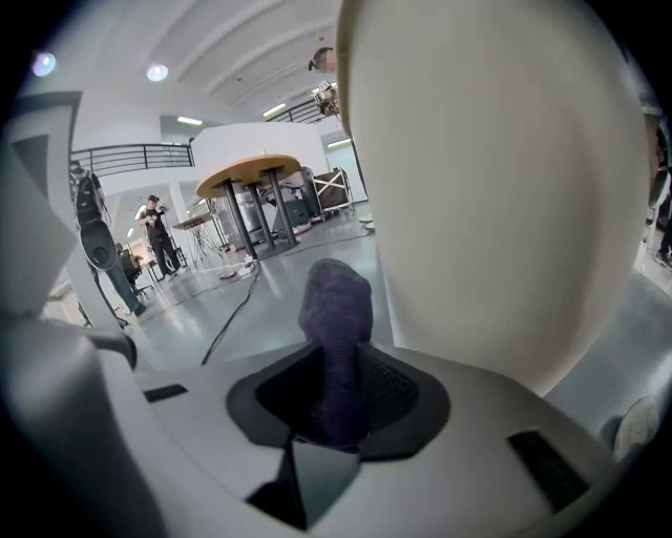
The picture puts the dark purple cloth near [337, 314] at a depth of 11.1 cm.
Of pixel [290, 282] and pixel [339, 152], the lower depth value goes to pixel [290, 282].
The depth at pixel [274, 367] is 7.0 cm.
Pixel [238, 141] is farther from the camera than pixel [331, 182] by 52.4 cm.
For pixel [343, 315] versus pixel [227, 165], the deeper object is pixel [227, 165].
